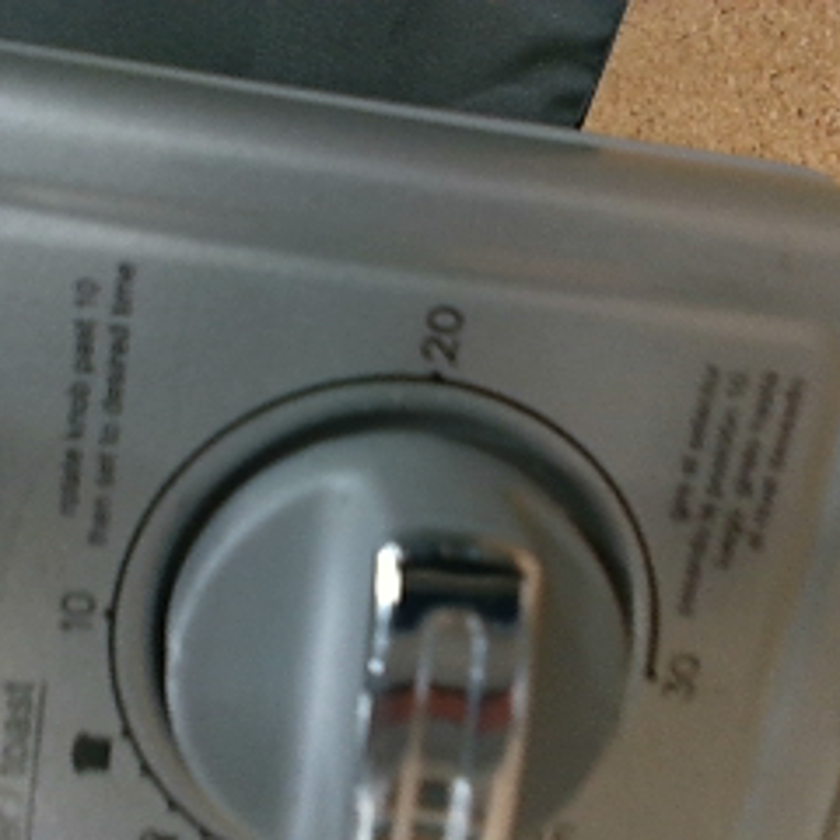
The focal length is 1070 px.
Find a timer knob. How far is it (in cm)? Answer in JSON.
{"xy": [397, 621], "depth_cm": 6.4}
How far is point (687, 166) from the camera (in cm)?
8.1
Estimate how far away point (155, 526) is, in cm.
8.1
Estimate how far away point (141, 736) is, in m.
0.085
